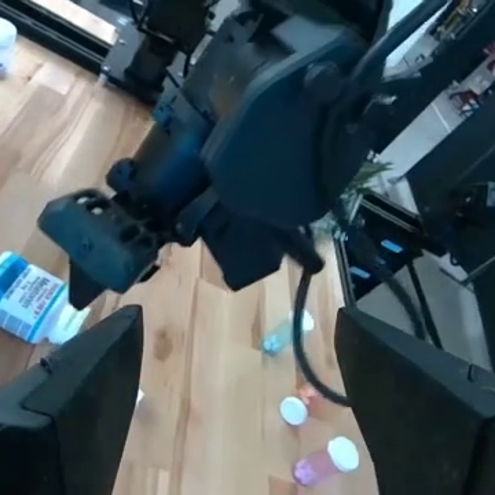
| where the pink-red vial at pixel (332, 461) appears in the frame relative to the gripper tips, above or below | below |
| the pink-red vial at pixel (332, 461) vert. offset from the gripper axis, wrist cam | 236 mm down |
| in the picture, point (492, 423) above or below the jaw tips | below |
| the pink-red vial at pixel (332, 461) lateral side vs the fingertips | right |
